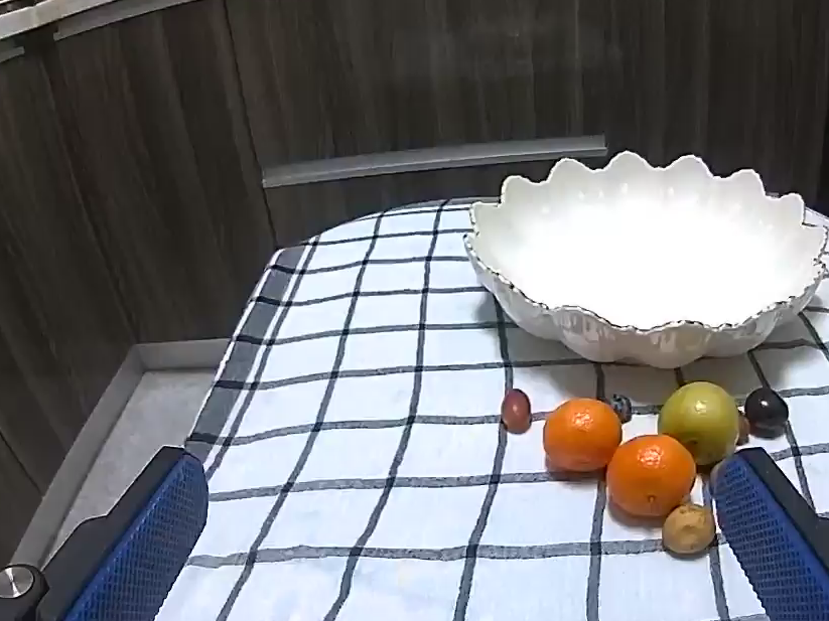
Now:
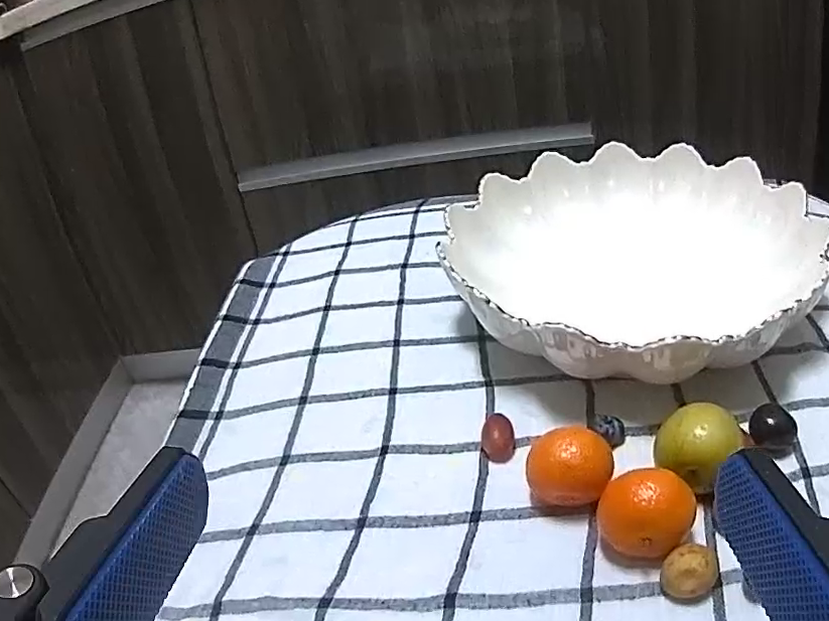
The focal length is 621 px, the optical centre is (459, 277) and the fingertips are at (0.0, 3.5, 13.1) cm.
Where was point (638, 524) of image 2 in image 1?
[644, 482]
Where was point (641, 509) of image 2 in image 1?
[646, 469]
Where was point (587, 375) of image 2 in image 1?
[599, 359]
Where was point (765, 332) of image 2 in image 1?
[760, 322]
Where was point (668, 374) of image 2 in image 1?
[672, 358]
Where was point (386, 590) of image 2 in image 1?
[412, 541]
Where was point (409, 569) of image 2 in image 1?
[434, 523]
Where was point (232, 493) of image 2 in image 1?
[266, 456]
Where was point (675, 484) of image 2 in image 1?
[677, 449]
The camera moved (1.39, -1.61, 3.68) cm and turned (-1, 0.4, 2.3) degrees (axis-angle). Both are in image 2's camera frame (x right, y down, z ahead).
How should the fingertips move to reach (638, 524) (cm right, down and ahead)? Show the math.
Match in image 1: (644, 482)
Lens distortion: too large to triangulate
Depth by eye ~ 25.0 cm
Right of the camera ~ 7.9 cm
Down from the camera ~ 10.9 cm
From the fingertips = (right, down, depth) - fingertips = (7.9, 10.9, 25.0) - (0.0, 3.5, 13.1) = (7.9, 7.4, 11.9) cm
Between the fingers? no
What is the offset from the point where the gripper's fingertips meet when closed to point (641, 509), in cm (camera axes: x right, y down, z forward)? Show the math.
Match in image 1: (646, 469)
Lens distortion: too large to triangulate
Depth by eye ~ 25.2 cm
Right of the camera ~ 8.0 cm
Down from the camera ~ 10.2 cm
From the fingertips = (right, down, depth) - fingertips = (8.0, 10.2, 25.2) - (0.0, 3.5, 13.1) = (8.0, 6.7, 12.1) cm
Between the fingers? no
